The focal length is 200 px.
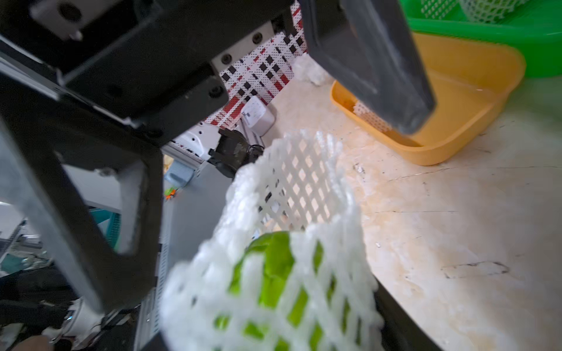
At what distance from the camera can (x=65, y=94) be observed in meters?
0.077

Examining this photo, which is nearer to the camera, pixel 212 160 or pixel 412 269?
pixel 412 269

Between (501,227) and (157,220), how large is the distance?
332 millimetres

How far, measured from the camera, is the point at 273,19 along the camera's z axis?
104 millimetres

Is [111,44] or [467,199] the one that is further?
[467,199]

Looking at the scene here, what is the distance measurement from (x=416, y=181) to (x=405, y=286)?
0.138m

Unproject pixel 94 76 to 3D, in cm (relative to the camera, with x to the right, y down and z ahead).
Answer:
(-7.6, -3.6, 7.9)

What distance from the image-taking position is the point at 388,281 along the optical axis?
0.264m

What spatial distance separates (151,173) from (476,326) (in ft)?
1.054

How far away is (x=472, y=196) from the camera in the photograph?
247 mm

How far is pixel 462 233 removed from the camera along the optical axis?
239 mm

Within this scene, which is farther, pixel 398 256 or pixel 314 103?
pixel 314 103

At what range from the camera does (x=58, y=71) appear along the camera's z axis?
0.077 m

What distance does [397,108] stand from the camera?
0.201 ft

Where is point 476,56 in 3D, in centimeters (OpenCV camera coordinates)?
(26.2, -14.7, 26.7)

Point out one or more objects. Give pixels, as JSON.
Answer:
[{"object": "custard apple", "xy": [274, 264]}, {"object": "white foam net", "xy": [294, 188]}, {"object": "yellow tray", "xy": [456, 121]}]

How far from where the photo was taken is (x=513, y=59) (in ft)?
0.746

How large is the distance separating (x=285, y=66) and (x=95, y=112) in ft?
2.273
